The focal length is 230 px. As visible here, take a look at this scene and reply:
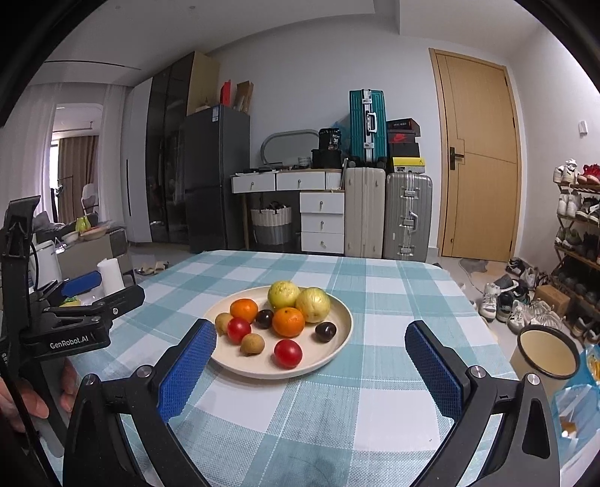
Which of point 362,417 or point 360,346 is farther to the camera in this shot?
point 360,346

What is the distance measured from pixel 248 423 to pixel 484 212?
294.0cm

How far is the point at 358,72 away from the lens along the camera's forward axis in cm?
199.5

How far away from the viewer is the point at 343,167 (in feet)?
6.133

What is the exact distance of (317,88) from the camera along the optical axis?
2181mm

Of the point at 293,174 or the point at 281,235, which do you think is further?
the point at 281,235

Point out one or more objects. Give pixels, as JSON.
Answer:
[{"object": "round bin", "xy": [546, 354]}, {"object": "cream plate", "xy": [339, 339]}]

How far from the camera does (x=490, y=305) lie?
1.048 meters

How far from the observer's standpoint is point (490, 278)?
170.1 centimetres

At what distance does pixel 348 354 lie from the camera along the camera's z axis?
26.3 centimetres

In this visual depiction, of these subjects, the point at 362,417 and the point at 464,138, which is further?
the point at 464,138

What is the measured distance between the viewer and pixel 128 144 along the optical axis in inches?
94.35

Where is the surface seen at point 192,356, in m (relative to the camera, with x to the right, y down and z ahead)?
(-0.049, 0.040, 0.081)

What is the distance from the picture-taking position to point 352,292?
425 millimetres

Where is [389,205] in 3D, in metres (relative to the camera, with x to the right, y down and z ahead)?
(0.637, -0.439, 1.766)

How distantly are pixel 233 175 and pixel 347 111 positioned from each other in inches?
57.26

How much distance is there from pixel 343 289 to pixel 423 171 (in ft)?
5.926

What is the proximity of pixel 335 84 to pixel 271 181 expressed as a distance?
1.490 metres
